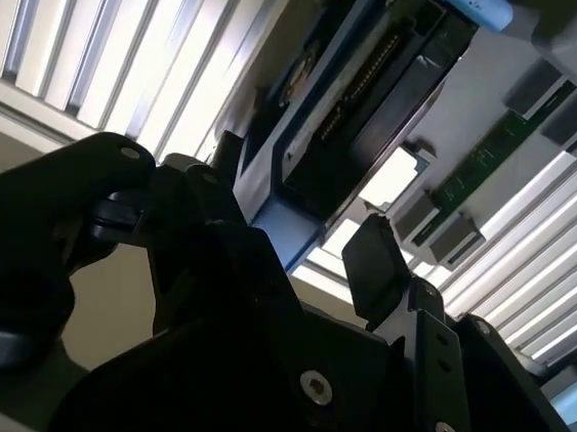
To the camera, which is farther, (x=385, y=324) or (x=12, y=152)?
(x=12, y=152)

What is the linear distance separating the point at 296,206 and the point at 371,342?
45 millimetres

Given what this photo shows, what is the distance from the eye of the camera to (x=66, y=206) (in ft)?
0.254

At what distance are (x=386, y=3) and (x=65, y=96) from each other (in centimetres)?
22.7

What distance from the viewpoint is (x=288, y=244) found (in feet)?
0.416

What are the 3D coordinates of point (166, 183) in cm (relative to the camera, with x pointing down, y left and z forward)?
(-0.8, 3.2, 10.6)

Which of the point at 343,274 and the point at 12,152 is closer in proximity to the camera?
the point at 12,152

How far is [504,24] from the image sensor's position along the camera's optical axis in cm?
8.7

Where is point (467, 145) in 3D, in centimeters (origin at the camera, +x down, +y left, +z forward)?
(-4.6, -11.9, 26.8)

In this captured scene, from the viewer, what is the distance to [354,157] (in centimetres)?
11.5

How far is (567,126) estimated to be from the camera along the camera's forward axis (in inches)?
9.69

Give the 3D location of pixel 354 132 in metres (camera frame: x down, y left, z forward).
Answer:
(-0.023, -0.018, 0.111)

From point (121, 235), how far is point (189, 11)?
0.186 meters

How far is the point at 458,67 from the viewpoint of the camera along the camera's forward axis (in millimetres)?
241

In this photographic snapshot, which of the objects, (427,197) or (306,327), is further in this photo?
(427,197)

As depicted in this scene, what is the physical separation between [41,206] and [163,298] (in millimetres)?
36

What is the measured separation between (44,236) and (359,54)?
0.090 meters

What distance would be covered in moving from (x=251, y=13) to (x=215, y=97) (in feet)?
0.182

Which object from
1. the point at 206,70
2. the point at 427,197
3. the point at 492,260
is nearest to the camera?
the point at 206,70

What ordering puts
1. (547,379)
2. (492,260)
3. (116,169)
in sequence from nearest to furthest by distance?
1. (116,169)
2. (492,260)
3. (547,379)

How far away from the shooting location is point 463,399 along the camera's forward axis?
0.081 metres

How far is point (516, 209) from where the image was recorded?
0.306m

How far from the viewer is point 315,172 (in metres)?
0.117
